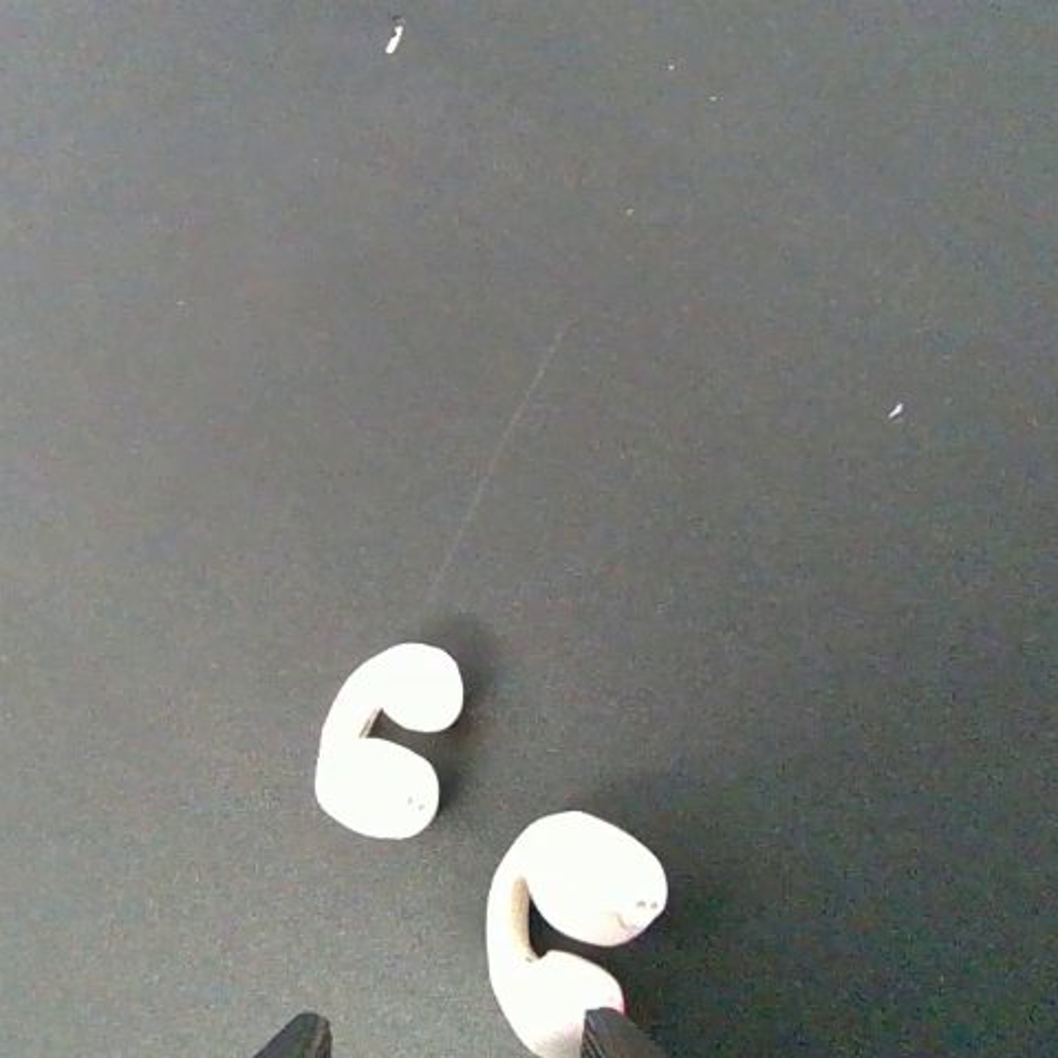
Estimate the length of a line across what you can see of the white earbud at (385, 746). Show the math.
Real size ≈ 2.7 cm
Opposite edges: (365, 833), (410, 645)
Size in the image = √((410 − 365)² + (833 − 645)²) = 193 px
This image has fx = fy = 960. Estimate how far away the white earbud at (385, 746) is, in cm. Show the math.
Depth = focal length × real size / size in the image = 960 × 2.7 / 193 = 13.4 cm
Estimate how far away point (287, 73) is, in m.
0.21
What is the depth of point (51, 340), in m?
0.23
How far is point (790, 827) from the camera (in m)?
0.11
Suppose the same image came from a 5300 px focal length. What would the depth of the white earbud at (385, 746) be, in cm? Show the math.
Depth = focal length × real size / size in the image = 5300 × 2.7 / 193 = 74.1 cm
